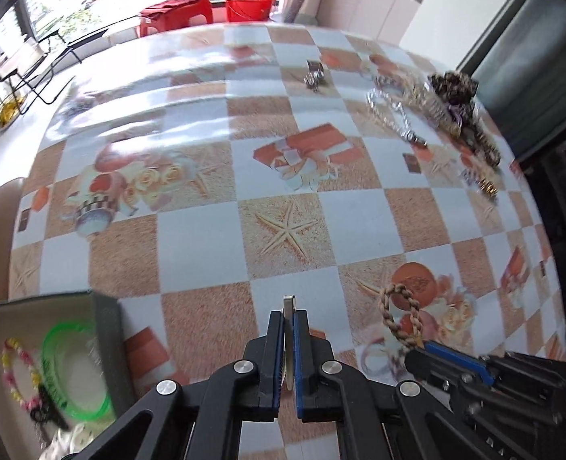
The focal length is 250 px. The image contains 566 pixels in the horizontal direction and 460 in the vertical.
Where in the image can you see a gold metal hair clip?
(289, 302)

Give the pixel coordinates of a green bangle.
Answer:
(72, 365)

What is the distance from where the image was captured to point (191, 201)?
189 mm

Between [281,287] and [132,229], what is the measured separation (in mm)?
127

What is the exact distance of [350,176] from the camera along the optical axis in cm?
21.9

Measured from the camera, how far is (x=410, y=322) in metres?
0.176

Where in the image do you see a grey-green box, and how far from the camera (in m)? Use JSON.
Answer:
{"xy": [105, 333], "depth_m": 0.121}

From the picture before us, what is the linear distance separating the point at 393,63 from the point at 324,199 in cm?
32.0

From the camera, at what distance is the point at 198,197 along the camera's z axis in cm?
19.1

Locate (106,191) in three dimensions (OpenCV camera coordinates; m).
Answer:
(-0.158, -0.039, 0.182)

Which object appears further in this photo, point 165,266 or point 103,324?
point 165,266

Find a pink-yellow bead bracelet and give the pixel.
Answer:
(17, 365)

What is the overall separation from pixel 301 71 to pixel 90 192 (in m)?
0.273

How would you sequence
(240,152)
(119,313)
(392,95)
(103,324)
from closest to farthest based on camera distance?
(103,324) < (119,313) < (240,152) < (392,95)

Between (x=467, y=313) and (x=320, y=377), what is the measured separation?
0.209 metres

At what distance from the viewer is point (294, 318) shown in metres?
0.106

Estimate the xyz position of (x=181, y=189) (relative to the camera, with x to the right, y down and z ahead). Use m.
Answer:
(-0.083, -0.035, 0.192)

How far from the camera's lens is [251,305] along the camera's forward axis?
0.545 feet

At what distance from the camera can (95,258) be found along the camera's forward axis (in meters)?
0.160

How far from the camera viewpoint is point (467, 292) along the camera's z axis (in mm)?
194

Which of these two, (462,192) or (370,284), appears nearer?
(370,284)
